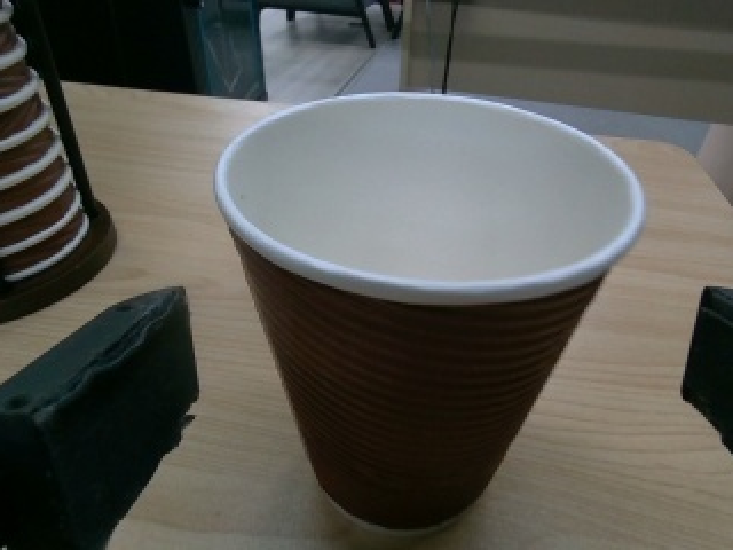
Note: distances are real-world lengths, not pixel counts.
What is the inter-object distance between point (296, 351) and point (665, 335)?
7.55 inches

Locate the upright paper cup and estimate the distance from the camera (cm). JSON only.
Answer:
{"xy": [429, 299], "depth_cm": 7.4}

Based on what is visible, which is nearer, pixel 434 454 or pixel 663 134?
pixel 434 454

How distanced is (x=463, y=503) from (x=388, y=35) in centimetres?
367.4

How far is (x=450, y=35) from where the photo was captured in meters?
1.378

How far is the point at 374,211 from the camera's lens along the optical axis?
5.78 inches

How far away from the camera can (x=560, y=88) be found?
4.614ft

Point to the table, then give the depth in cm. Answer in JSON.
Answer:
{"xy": [647, 457], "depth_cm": 17.0}

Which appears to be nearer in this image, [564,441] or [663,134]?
[564,441]

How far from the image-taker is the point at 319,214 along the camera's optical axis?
13.8cm

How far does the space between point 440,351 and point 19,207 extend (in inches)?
8.11

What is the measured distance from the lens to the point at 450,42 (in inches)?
54.63

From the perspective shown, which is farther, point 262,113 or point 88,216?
point 262,113

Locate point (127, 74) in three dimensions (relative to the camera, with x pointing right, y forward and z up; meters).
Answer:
(-0.655, 1.402, 0.551)

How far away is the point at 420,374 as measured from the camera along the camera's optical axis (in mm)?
88

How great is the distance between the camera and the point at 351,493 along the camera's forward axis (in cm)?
13.7

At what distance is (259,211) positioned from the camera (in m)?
0.118

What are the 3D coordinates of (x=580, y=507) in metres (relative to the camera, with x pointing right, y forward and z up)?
(0.069, 0.156, -0.075)
